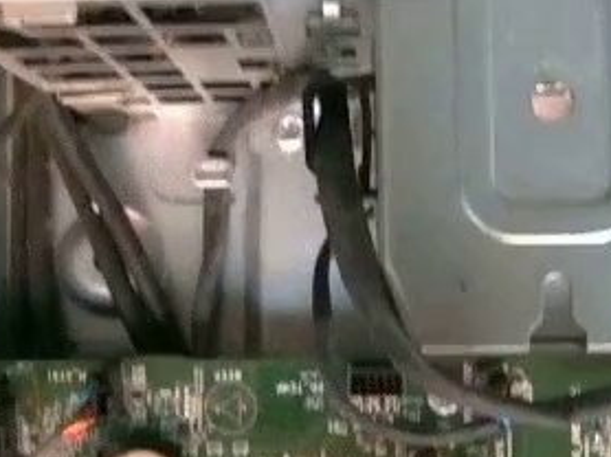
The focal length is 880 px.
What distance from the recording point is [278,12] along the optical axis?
0.455 feet

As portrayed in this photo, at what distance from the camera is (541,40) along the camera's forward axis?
0.409 feet

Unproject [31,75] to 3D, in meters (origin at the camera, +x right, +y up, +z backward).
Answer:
(-0.057, 0.032, -0.182)

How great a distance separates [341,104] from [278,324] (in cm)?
8.8

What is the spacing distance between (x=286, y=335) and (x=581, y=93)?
11.6 cm

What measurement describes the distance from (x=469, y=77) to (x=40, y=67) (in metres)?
0.092

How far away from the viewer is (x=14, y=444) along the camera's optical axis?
20.7 cm

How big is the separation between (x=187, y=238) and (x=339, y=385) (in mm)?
56

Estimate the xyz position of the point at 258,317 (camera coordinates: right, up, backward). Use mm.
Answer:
(-12, -23, -223)

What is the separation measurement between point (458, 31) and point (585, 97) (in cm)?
2.0

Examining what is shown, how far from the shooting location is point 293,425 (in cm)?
20.6

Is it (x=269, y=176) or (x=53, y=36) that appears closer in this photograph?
(x=53, y=36)

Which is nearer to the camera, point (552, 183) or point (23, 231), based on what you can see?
point (552, 183)

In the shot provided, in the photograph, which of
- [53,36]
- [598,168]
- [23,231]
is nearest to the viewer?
[598,168]

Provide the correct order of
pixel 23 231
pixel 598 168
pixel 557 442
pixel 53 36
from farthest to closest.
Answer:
pixel 23 231 → pixel 557 442 → pixel 53 36 → pixel 598 168

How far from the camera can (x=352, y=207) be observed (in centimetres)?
13.8

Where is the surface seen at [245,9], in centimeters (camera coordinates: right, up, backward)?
(-1.0, 3.5, -14.1)

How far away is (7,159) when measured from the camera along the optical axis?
224mm

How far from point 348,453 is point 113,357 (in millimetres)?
61

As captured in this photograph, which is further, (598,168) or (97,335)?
(97,335)

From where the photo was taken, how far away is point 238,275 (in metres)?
0.224

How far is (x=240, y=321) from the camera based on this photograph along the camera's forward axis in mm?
223

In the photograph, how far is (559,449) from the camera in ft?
0.663
